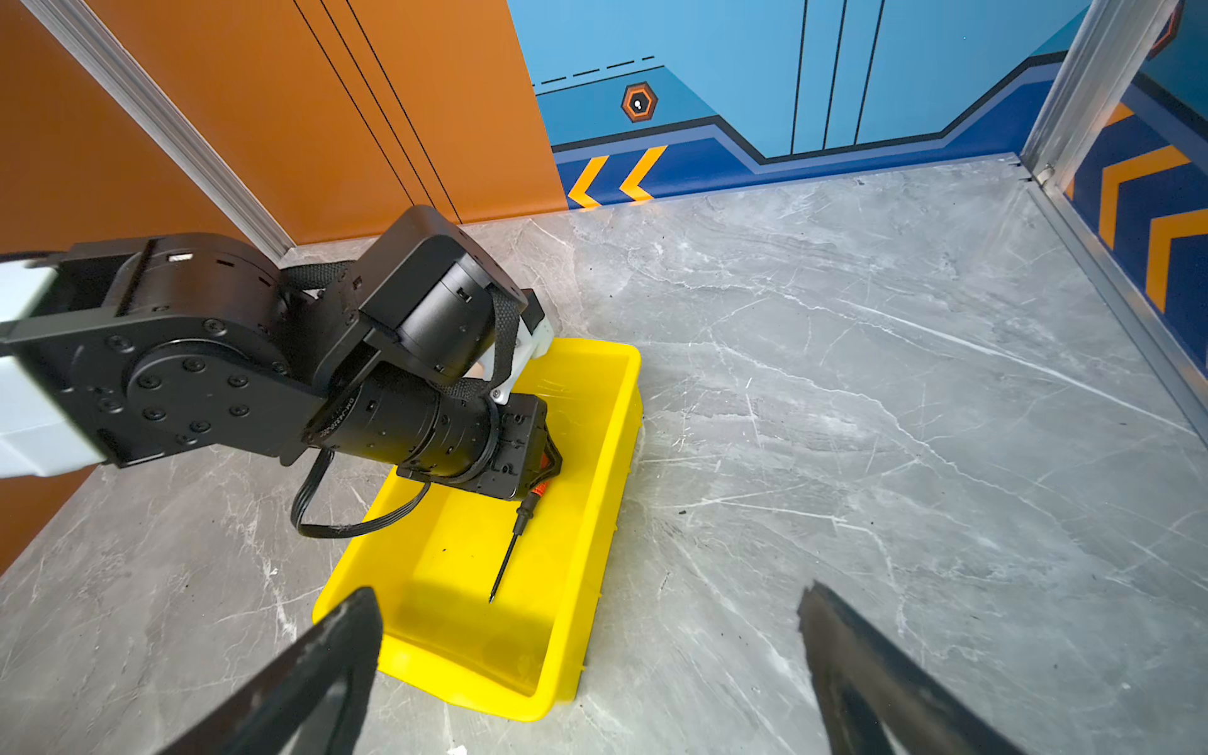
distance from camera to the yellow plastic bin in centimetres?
35.2 centimetres.
